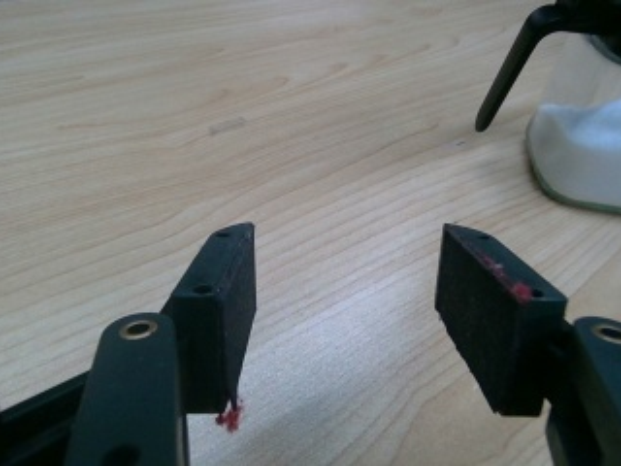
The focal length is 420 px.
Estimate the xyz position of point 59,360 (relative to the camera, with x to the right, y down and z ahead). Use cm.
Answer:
(-8.0, 4.0, 13.2)

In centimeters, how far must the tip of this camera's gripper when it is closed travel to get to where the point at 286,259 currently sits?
5.8

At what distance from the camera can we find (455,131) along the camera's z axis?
0.246 m

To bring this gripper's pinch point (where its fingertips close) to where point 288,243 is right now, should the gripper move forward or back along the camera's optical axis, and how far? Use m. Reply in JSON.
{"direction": "forward", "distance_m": 0.061}

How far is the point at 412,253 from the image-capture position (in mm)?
174

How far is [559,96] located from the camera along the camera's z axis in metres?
0.197

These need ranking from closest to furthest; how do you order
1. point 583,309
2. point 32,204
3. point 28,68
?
1. point 583,309
2. point 32,204
3. point 28,68

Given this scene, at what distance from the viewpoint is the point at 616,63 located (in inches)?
6.34

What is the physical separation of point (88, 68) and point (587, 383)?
31.3 cm

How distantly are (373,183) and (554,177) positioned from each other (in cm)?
8.5

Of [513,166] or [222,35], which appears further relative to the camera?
[222,35]

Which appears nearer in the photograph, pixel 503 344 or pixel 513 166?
pixel 503 344

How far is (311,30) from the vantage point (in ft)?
1.141

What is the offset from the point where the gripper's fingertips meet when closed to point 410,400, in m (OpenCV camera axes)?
(0.022, 0.044, 0.016)

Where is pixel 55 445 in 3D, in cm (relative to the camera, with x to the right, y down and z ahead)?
(-3.5, 2.9, 5.7)

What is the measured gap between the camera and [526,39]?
17.9cm

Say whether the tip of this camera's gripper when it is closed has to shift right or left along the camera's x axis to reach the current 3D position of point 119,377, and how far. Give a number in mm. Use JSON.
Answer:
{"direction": "left", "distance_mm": 34}

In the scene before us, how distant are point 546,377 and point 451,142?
0.615 ft

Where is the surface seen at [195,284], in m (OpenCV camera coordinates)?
(-0.020, 0.009, 0.074)

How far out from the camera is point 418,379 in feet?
0.443

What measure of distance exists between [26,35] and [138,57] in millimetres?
94

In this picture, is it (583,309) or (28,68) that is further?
(28,68)

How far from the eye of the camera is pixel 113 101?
247mm

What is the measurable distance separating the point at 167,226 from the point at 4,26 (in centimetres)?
26.9

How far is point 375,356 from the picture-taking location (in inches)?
5.51

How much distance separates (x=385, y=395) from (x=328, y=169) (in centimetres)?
11.6

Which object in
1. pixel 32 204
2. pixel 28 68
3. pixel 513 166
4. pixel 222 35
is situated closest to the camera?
pixel 32 204
